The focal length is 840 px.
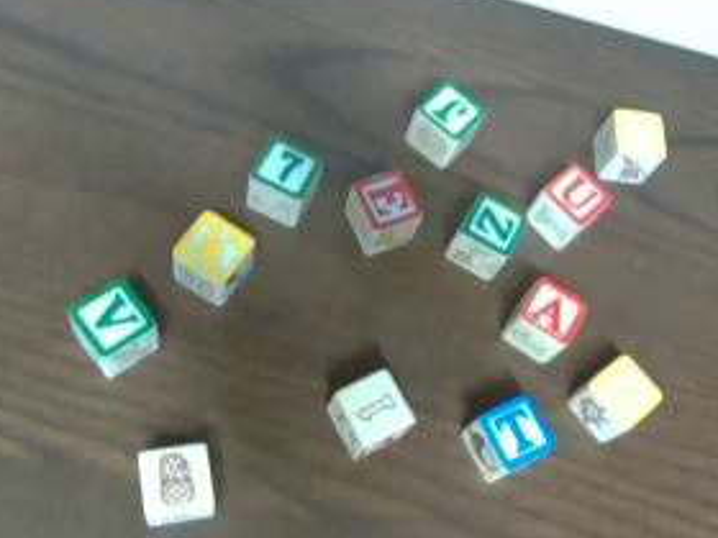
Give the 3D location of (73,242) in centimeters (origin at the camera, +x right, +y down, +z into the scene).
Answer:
(-14.8, -1.3, 43.3)

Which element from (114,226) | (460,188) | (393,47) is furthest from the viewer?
(393,47)

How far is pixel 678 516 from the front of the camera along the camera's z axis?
0.428m

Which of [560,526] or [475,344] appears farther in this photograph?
[475,344]

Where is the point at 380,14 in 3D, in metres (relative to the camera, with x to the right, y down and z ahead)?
(0.013, -0.157, 0.534)

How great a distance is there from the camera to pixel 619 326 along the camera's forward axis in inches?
18.51

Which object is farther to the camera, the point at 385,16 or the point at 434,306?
the point at 385,16

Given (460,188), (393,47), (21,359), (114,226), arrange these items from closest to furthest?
1. (21,359)
2. (114,226)
3. (460,188)
4. (393,47)

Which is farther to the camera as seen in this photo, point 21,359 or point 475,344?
point 475,344

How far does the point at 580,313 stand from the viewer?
17.09 inches

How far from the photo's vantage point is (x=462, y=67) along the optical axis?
527 mm

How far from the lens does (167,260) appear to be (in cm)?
43.8

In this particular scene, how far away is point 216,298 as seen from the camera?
42.2 cm

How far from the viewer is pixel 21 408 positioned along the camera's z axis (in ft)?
1.285

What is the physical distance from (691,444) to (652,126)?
185 millimetres

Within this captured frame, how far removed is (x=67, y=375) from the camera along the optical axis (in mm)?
402

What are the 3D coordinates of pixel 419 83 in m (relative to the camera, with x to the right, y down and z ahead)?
(0.036, -0.111, 0.516)

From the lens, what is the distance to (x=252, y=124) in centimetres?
48.2

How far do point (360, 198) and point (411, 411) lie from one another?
0.372 ft

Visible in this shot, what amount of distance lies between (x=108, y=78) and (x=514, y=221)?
24.0 cm

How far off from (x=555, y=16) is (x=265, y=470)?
35.2 centimetres

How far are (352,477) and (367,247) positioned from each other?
124 millimetres

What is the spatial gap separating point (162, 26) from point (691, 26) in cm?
33.6
